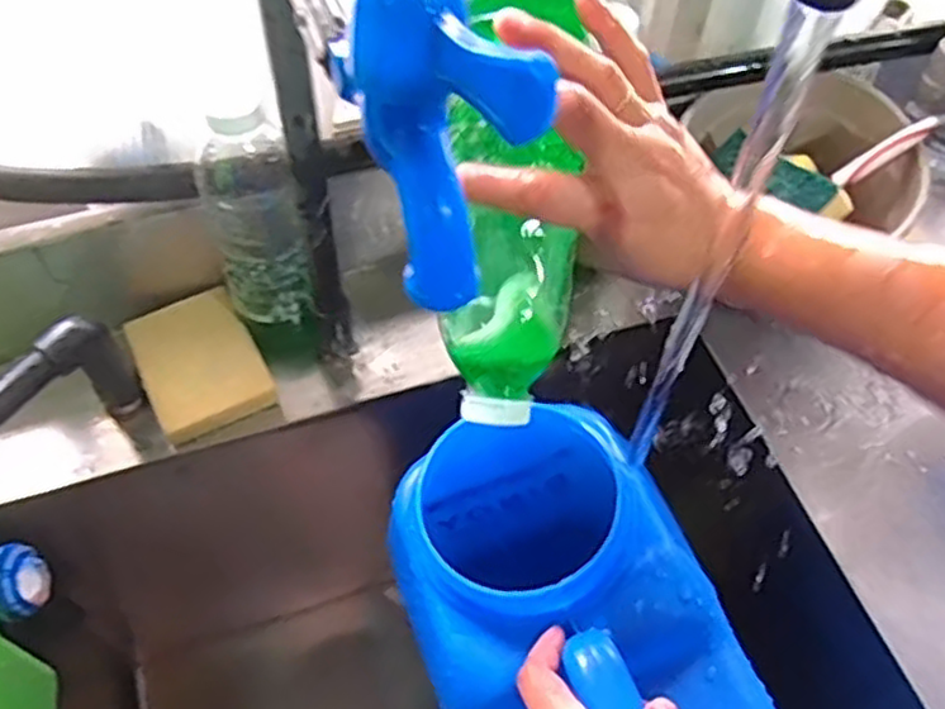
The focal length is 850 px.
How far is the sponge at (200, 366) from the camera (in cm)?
58.2
